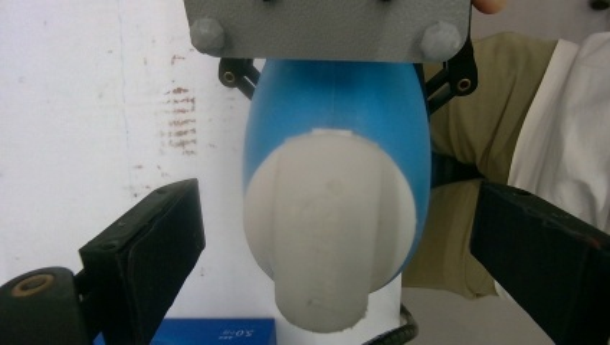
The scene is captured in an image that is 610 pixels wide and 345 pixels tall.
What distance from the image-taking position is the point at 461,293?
47.6cm

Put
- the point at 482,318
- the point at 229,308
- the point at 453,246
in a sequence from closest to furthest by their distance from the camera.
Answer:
the point at 229,308, the point at 453,246, the point at 482,318

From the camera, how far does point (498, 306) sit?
99.4cm

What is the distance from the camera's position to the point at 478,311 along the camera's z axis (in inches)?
39.34

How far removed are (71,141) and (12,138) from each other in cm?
6.6

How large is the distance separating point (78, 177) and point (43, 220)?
2.60 inches

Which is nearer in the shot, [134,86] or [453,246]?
[134,86]

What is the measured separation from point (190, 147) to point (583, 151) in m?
0.424

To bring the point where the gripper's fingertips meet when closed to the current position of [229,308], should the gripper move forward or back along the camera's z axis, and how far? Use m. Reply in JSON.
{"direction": "forward", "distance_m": 0.239}

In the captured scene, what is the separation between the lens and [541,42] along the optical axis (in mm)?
408

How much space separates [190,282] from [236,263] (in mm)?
58

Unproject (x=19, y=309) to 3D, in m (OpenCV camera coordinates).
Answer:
(-0.049, 0.023, 0.053)

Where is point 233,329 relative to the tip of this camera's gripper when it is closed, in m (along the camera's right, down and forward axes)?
(-0.086, 0.159, 0.217)

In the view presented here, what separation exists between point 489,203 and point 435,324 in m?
1.105

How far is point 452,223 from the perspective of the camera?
0.451m

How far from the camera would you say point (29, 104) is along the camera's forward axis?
336 mm

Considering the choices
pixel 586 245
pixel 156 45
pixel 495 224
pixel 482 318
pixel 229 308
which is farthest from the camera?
pixel 482 318

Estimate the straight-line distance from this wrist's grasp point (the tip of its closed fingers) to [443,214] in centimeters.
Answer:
40.5

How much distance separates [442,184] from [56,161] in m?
0.545

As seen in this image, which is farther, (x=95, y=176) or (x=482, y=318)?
(x=482, y=318)

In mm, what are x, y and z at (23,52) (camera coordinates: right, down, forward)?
(-300, -129, 330)

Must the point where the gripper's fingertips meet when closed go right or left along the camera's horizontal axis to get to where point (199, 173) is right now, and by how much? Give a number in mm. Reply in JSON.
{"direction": "left", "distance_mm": 125}

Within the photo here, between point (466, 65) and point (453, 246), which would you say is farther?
point (453, 246)

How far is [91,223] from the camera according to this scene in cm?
34.8

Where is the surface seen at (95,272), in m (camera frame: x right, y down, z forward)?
(-0.042, 0.020, 0.062)

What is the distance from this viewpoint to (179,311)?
1.161 ft

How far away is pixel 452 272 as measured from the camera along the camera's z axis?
44.7 cm
